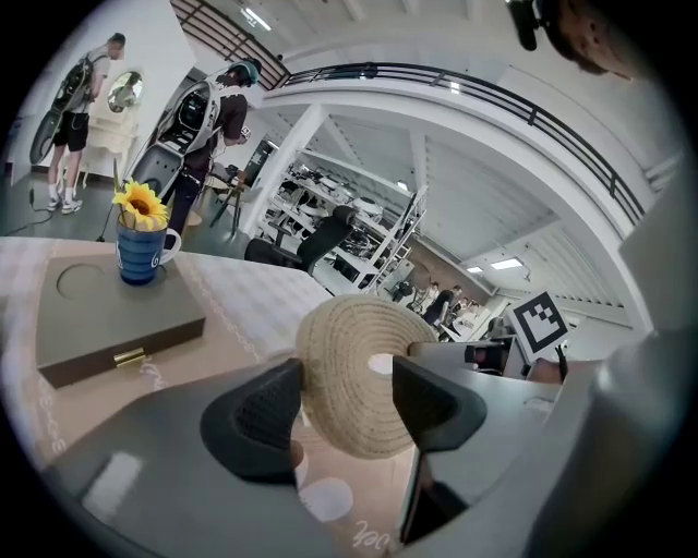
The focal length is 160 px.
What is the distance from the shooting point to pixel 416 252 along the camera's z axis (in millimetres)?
4882

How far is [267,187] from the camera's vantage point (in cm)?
214.5

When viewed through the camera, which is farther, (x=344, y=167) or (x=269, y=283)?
(x=344, y=167)

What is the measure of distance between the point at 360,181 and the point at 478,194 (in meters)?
1.873

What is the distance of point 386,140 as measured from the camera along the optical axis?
228.4 cm

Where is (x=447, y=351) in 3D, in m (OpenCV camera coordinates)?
(0.112, 0.084, 0.159)

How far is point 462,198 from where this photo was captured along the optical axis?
95.10 inches

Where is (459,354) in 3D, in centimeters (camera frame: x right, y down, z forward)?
(12.6, 8.7, 15.4)

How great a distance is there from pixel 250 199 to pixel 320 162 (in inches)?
45.97

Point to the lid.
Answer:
(356, 371)

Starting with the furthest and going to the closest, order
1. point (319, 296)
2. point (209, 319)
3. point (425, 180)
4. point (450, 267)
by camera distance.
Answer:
point (450, 267) → point (425, 180) → point (319, 296) → point (209, 319)

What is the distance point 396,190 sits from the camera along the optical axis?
140.9cm

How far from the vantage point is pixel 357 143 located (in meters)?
2.920

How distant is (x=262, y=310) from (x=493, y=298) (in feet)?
19.859

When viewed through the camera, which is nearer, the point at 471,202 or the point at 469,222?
the point at 471,202

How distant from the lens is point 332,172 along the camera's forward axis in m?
2.380

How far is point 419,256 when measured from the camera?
4.857 m

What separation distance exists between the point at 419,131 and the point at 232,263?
2172 mm
